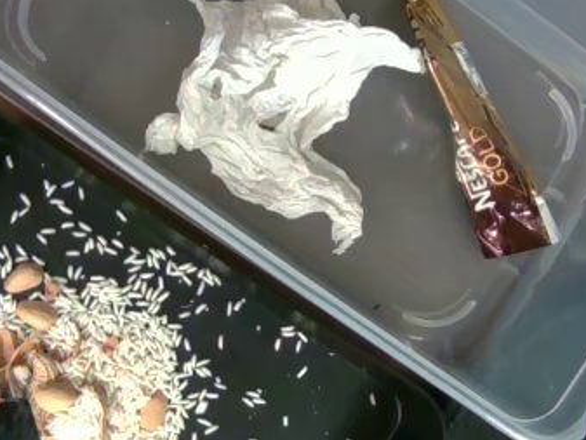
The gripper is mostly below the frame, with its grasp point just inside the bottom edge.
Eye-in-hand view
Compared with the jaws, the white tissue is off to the left.
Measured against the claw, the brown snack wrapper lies right.
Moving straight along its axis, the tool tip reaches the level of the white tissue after 179mm.
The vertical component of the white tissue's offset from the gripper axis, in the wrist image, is 29mm up.
